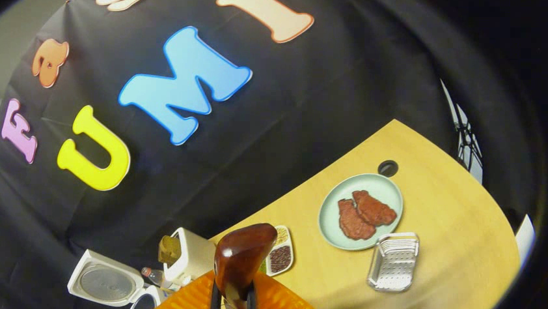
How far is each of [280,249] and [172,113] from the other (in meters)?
0.540

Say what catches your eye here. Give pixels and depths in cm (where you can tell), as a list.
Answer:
- pale green plate [360,210]: 43.0 cm
- small bottle [152,276]: 42.5 cm
- wooden spoon [239,263]: 7.7 cm
- metal mesh basket [393,261]

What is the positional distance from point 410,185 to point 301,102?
1.323ft

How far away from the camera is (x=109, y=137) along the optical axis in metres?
0.540

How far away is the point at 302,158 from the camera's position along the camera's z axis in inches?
27.89

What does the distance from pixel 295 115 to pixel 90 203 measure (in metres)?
0.882

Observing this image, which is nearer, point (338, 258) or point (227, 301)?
point (227, 301)

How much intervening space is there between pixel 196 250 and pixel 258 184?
327mm

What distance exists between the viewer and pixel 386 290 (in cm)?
24.0

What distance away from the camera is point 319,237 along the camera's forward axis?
1.531ft

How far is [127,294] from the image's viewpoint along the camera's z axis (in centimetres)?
40.8

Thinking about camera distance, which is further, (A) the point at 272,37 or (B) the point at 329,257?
(A) the point at 272,37

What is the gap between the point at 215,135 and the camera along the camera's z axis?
629 millimetres

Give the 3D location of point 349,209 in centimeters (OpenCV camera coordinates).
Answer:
(18.3, 13.7, 45.6)

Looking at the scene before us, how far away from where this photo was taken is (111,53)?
0.446 meters

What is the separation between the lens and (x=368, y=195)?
45.0 cm

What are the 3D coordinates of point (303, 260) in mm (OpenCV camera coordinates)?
(82, 277, 438)
